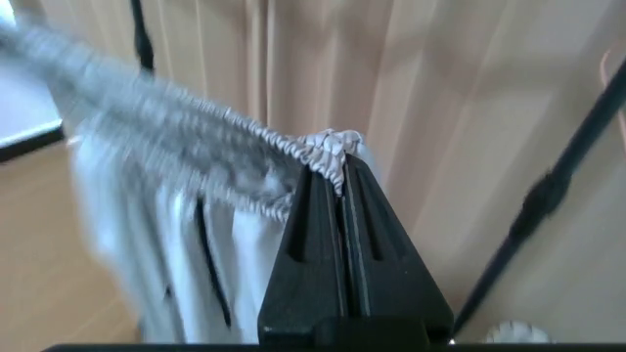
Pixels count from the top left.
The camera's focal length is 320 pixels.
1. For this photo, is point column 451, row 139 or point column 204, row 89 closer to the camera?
point column 451, row 139
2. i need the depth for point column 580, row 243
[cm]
69.4 centimetres
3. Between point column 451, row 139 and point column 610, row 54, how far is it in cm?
27.7 centimetres
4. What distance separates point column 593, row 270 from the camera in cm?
70.7 centimetres
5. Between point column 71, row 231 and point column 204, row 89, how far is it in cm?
81.3 centimetres
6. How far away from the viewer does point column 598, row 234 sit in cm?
66.0 centimetres
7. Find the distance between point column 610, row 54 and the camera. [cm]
49.3 centimetres
